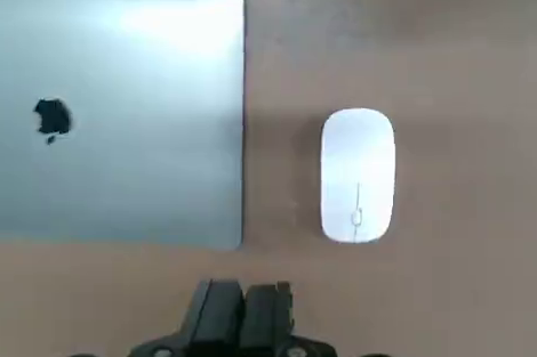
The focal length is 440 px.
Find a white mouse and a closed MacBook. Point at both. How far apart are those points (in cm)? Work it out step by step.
White mouse: at (358, 173), depth ≈ 35.4 cm
Closed MacBook: at (75, 111), depth ≈ 35.7 cm
Difference in the image plane ≈ 23.3 cm
Depth difference = 35.7 − 35.4 = 0.3 cm
Distance = √(difference in the image plane² + depth difference²) = √(23.3² + 0.3²) = 23.3 cm
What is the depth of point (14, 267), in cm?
39.7
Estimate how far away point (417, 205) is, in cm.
37.4
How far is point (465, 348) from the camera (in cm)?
40.4
